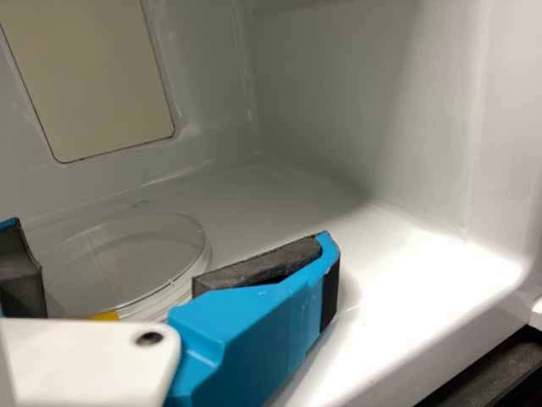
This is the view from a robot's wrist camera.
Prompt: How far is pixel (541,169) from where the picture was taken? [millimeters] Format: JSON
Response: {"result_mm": 141}

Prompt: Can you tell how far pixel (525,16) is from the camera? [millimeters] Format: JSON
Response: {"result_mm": 130}

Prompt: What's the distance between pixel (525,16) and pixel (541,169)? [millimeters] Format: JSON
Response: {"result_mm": 54}

